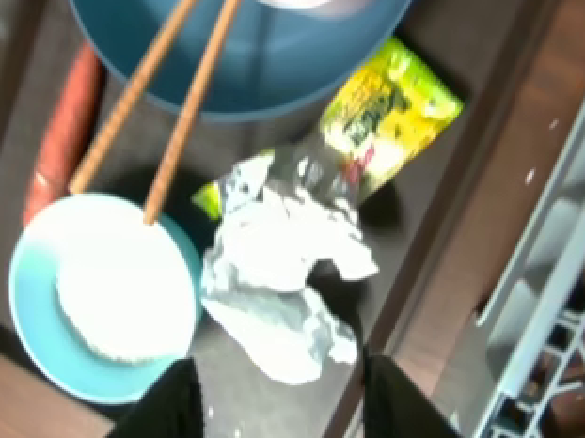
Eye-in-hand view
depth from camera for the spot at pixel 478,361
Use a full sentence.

The depth at the spot at pixel 478,361 is 28.2 centimeters.

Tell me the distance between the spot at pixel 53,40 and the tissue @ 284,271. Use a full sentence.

The estimated distance from the tissue @ 284,271 to the spot at pixel 53,40 is 21.7 centimeters.

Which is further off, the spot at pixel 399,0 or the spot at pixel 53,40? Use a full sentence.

Between the spot at pixel 399,0 and the spot at pixel 53,40, the one lying at greater depth is the spot at pixel 53,40.

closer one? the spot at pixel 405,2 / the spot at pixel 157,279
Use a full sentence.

The spot at pixel 405,2 and the spot at pixel 157,279 differ in depth, and the closer of them is the spot at pixel 405,2.

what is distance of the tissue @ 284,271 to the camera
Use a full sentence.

The depth of the tissue @ 284,271 is 32.8 centimeters.

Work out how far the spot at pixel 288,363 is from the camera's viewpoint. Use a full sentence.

The depth at the spot at pixel 288,363 is 32.8 centimeters.

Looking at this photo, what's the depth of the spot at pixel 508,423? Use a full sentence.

The depth at the spot at pixel 508,423 is 33.4 centimeters.

